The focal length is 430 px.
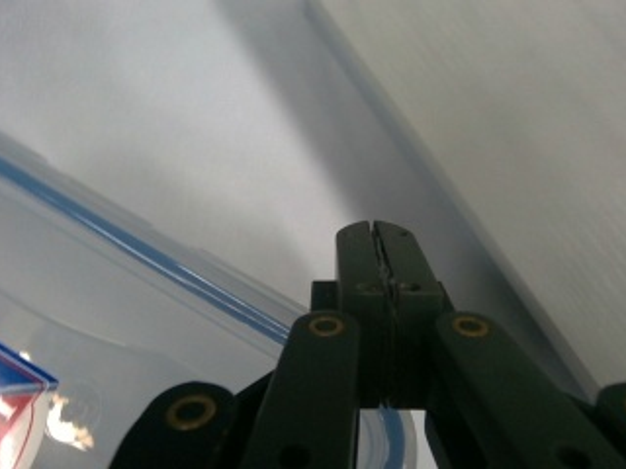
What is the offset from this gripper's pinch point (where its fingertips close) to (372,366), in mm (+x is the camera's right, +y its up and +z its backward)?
(-3, -19, 30)

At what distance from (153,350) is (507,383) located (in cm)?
14.0

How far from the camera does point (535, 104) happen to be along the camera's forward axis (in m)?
0.180

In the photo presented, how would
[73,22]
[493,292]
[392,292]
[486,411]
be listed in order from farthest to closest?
[73,22]
[493,292]
[392,292]
[486,411]

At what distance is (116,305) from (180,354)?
3.3cm

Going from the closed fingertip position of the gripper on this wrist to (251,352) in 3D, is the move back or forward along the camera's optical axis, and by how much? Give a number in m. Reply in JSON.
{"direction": "forward", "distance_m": 0.051}

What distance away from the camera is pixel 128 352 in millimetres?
165

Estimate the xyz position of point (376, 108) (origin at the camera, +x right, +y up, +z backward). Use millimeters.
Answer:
(28, 56, -187)

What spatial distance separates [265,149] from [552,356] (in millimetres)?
141

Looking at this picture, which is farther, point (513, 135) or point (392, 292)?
point (513, 135)

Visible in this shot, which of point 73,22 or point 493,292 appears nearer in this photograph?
point 493,292

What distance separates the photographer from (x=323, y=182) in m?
0.179

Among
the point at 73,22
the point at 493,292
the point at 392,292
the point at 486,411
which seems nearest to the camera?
the point at 486,411

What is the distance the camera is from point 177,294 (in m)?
0.170

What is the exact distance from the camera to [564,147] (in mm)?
174

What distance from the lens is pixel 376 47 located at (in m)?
0.192

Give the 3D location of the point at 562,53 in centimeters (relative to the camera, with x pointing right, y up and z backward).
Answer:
(11.4, 8.3, -18.7)

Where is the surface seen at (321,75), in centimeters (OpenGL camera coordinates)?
(0.4, 7.3, -19.3)

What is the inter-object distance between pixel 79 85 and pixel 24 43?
0.120 feet

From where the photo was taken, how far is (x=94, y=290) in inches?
6.77

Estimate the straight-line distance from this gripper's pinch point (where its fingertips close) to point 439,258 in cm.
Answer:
6.7

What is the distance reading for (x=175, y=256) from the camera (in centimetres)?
17.4

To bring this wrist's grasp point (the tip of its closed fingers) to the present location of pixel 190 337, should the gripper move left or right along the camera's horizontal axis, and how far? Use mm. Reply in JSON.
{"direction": "left", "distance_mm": 61}

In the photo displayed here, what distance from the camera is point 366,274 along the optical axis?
88 millimetres

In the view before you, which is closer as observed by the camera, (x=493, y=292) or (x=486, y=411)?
(x=486, y=411)

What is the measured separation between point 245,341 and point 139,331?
0.041m

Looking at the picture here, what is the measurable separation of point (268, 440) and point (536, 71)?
197 millimetres
